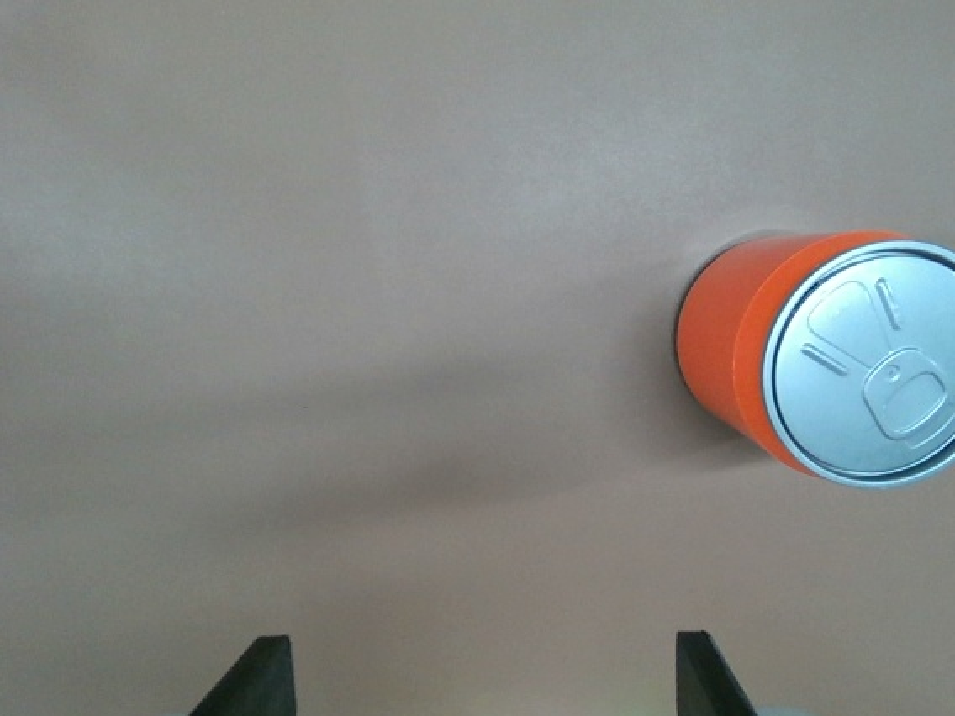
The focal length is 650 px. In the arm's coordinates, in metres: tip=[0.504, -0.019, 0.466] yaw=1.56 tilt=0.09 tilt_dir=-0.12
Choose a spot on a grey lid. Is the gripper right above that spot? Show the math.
Grey lid: at (888, 348)
Going straight down, the gripper lands at: (517, 366)
Offset right in the picture: about 0.248 m
Offset up in the picture: about 0.038 m
Picture right, in the arm's axes = (cos(yaw), sin(yaw)) = (cos(1.56), sin(1.56)) = (0.011, 1.000)
Picture up, in the arm's axes = (-sin(yaw), cos(yaw)) = (-1.000, 0.011)
Move = offset right * picture right + offset up * picture up = 0.248 * (0.011, 1.000) + 0.038 * (-1.000, 0.011) = (-0.035, 0.248) m
Target = tip + move = (0.504, -0.019) + (-0.035, 0.248) = (0.469, 0.229) m
Distance to move = sqrt((-0.035)^2 + 0.248^2) = 0.250 m
Lined up (within 0.02 m)? 0.250 >= 0.02, so no
